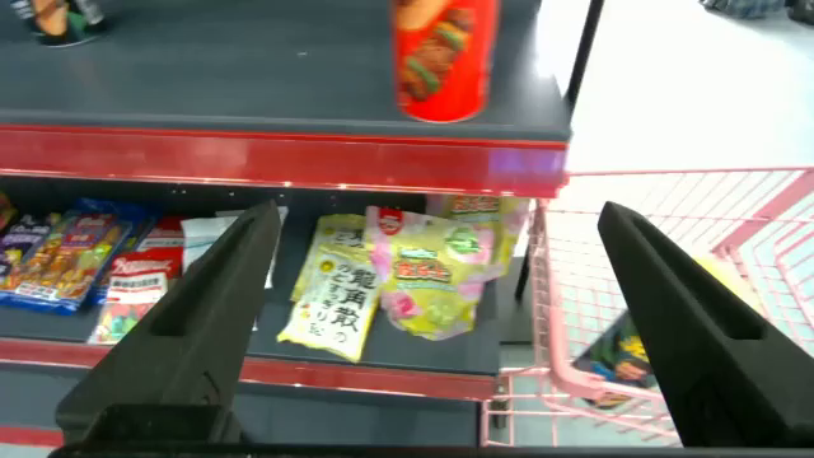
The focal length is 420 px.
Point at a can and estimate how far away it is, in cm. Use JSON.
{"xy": [445, 27], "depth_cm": 24.3}
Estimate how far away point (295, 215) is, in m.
0.801
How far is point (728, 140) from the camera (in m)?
1.843
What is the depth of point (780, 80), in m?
2.100
